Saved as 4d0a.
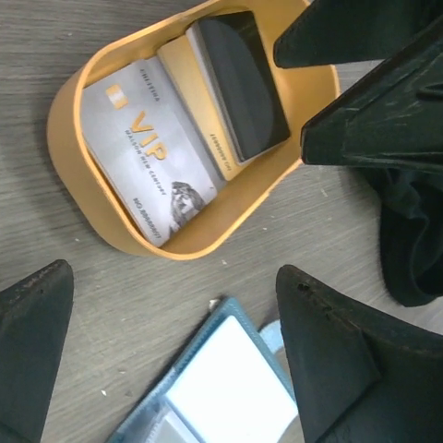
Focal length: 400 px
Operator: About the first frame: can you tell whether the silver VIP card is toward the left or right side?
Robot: left
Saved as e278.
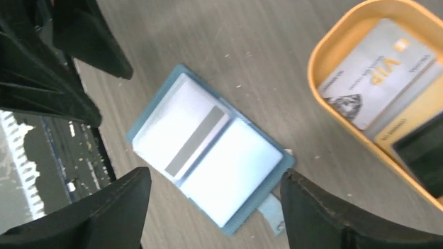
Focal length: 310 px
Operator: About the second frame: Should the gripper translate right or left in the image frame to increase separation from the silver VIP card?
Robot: left
